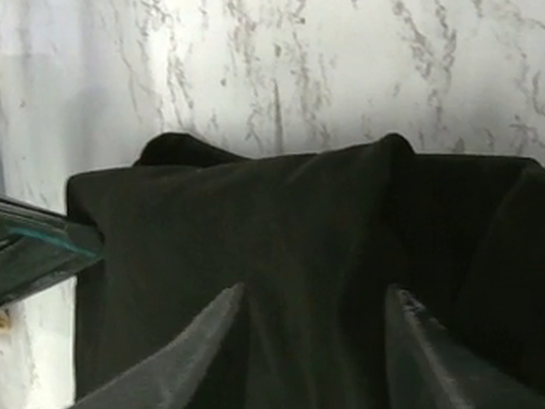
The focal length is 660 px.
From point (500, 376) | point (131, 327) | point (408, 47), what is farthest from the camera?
point (131, 327)

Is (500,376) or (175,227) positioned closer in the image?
(500,376)

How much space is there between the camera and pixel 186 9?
0.282m

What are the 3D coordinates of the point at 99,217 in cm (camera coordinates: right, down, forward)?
(-7.2, 0.5, 28.0)

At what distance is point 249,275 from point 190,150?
0.091 m

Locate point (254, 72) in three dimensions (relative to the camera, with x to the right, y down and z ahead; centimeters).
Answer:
(-0.7, -4.9, 24.6)

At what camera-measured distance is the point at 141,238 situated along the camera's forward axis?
0.244 meters

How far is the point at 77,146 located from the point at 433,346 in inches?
12.82

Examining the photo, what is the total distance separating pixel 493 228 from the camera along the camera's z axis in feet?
0.499

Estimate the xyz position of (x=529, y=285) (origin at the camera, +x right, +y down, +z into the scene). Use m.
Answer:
(0.058, 0.018, 0.144)

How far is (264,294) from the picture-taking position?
0.188 m

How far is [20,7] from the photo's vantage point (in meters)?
0.457

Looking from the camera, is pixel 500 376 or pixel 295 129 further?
pixel 295 129

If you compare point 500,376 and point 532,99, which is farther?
point 532,99

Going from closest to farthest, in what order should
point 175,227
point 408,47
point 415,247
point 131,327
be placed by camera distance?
1. point 415,247
2. point 408,47
3. point 175,227
4. point 131,327

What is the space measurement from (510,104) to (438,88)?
2.4 centimetres

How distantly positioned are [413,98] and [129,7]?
189 millimetres

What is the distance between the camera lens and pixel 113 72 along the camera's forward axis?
13.63 inches

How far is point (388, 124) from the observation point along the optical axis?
7.61 inches

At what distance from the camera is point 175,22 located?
291mm

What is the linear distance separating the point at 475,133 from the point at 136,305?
0.142 metres

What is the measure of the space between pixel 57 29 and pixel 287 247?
0.938ft

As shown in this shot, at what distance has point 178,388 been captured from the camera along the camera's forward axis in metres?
0.090
